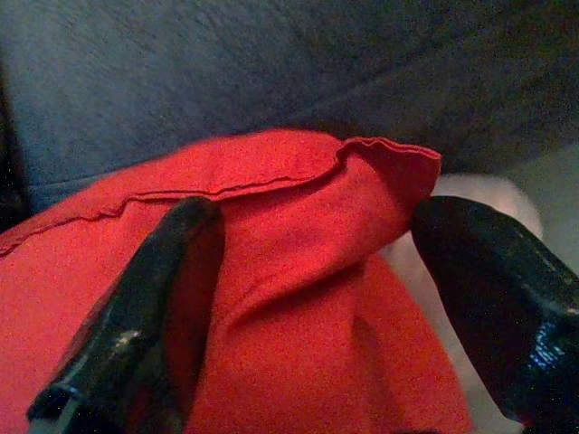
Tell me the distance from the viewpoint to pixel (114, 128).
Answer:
15.5 cm
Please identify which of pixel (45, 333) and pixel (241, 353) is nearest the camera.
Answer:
Pixel (241, 353)
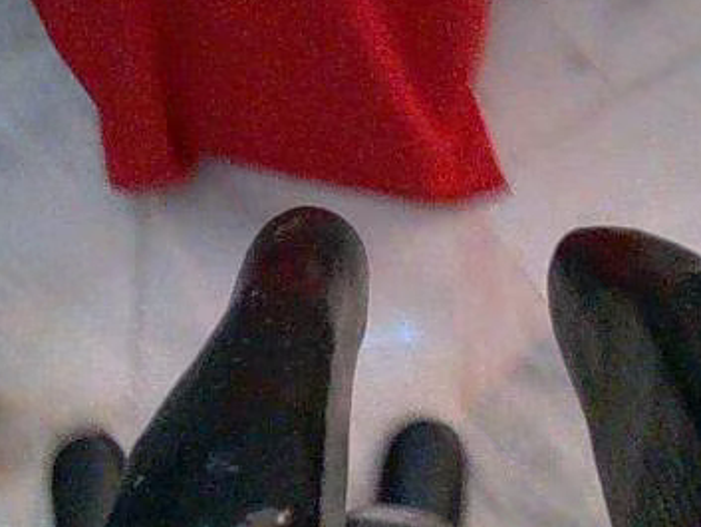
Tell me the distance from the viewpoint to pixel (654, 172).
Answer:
62.2 cm
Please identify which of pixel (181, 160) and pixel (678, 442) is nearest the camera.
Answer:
Pixel (678, 442)
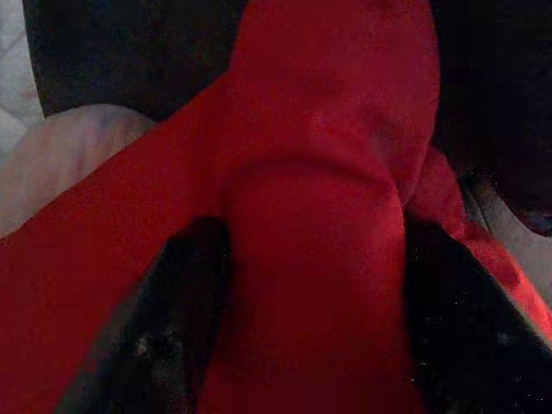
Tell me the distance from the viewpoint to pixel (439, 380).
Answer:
6.5 cm
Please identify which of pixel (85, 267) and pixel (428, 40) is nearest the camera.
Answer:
Pixel (428, 40)
